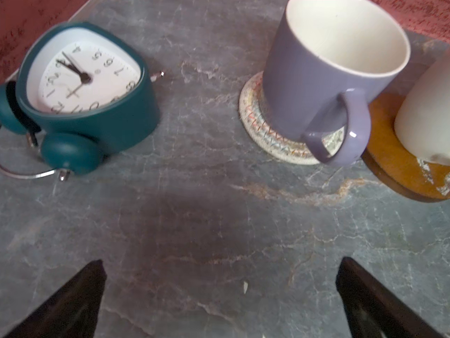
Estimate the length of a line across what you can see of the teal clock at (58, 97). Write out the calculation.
Physical size ≈ 8.7 cm
Opposite edges: (29, 49), (99, 164)
Size in pixels = √((99 − 29)² + (164 − 49)²) = 135 px
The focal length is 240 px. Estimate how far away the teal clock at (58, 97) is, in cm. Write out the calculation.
Distance = focal length × physical size / size in pixels = 240 × 8.7 / 135 = 15.5 cm
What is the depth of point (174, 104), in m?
0.23
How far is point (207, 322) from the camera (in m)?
0.15
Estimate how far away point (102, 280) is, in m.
0.10
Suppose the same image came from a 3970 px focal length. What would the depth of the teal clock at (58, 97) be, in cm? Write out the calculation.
Distance = focal length × physical size / size in pixels = 3970 × 8.7 / 135 = 255.8 cm
